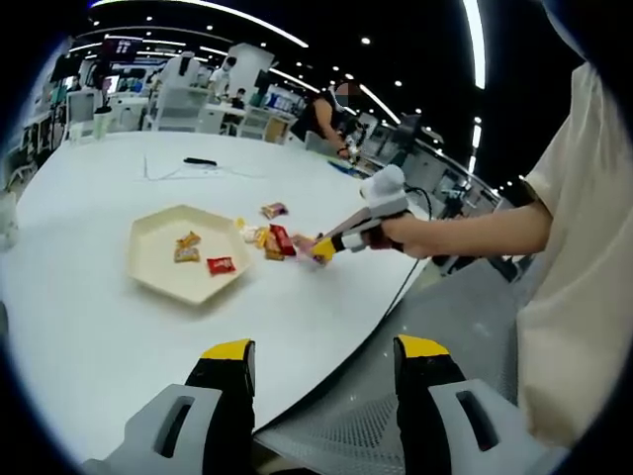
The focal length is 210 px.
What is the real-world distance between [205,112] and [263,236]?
105.87 inches

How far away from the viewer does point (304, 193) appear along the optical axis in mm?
725

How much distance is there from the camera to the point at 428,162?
472.3 cm

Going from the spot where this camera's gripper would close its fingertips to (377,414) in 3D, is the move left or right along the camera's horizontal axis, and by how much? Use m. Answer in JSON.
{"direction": "right", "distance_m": 0.079}

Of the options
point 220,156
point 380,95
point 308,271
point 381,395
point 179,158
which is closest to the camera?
point 381,395

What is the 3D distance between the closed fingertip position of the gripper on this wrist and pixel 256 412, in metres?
0.15

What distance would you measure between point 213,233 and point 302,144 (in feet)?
4.85

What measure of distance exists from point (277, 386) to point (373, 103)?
5.81 meters

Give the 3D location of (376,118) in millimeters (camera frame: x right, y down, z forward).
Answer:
(1436, -3192, 4596)

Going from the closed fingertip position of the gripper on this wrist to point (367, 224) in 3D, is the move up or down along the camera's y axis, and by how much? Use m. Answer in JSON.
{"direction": "up", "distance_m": 0.080}

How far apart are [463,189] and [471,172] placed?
53.2 cm

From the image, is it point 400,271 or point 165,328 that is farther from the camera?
point 400,271

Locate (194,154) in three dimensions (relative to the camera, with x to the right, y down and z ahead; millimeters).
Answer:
(-464, -322, 624)

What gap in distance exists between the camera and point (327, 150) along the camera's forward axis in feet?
5.52

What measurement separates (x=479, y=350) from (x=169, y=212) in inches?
20.95

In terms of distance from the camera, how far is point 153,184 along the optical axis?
15.12 inches

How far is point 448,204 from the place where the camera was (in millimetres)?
4439

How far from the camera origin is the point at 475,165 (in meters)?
4.07

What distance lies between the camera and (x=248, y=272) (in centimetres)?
32.7

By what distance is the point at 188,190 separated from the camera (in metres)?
0.43

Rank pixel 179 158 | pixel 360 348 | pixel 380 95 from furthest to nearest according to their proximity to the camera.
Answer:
1. pixel 380 95
2. pixel 179 158
3. pixel 360 348

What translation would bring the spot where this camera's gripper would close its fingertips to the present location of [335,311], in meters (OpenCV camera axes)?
(0.028, 0.066, 0.219)

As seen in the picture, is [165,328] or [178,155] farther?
[178,155]

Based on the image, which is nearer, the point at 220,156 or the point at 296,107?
the point at 220,156

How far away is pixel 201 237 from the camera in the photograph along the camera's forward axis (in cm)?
33.0

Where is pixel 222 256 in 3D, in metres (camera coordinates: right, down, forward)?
(-0.162, 0.024, 0.319)

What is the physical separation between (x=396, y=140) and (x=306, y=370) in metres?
2.38
